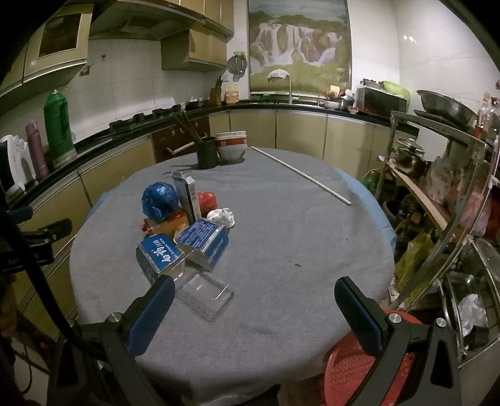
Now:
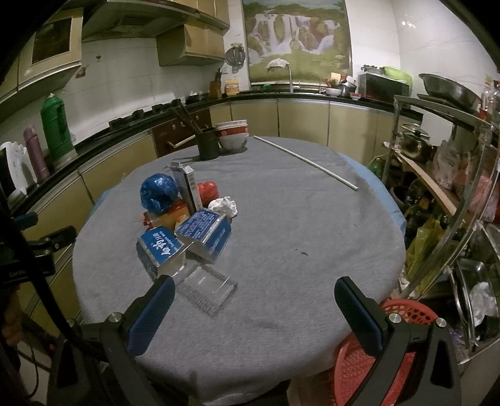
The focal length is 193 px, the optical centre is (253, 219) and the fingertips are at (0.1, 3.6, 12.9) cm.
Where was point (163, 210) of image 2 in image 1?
[164, 218]
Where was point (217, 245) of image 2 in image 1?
[216, 255]
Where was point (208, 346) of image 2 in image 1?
[206, 349]
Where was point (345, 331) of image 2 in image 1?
[335, 338]
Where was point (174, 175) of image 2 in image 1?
[175, 184]
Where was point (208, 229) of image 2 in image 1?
[208, 239]
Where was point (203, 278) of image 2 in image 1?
[201, 285]
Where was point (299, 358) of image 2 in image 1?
[292, 362]
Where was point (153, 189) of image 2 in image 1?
[155, 197]
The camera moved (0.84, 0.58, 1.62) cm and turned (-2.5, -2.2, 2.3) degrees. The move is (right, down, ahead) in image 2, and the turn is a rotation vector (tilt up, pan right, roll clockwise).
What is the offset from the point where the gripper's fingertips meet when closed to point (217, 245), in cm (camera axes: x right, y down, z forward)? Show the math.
Match in image 1: (216, 255)
Lens distortion: small
Without the rotation = (216, 255) rotated by (2.5, 2.2, -2.3) degrees = (225, 247)
Shift in x = 225 - 217 = 8 px, too small to triangulate
Depth by eye ≈ 29.6 cm
Right of the camera = (x - centre x) × depth / focal length = (217 - 253) × 29.6 / 193 = -5.5 cm
Down from the camera = (y - centre y) × depth / focal length = (245 - 219) × 29.6 / 193 = 4.0 cm
Offset = (right, down, depth) - fingertips = (-5.5, 4.0, 29.6) - (0.1, 3.6, 12.9) = (-5.6, 0.4, 16.7) cm
Between the fingers? no
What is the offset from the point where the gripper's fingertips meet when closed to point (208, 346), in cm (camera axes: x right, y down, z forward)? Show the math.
Match in image 1: (206, 349)
Lens distortion: large, but it has little effect on this depth
Without the rotation = (206, 349) rotated by (2.5, 2.2, -2.3) degrees = (220, 338)
Shift in x = 220 - 208 = 12 px
Pixels from centre = 220 - 253 = -33 px
Depth = (focal length × move right - pixels from centre × move ahead) / shift = (193 × 0.84 - (-33) × 1.62) / 12 = (162.12 - (-53.46)) / 12 = 215.58 / 12 = 18.0 cm
Right of the camera ≈ -5.1 cm
Down from the camera ≈ 14.4 cm
Offset = (right, down, depth) - fingertips = (-5.1, 14.4, 18.0) - (0.1, 3.6, 12.9) = (-5.2, 10.8, 5.1) cm
Between the fingers? no
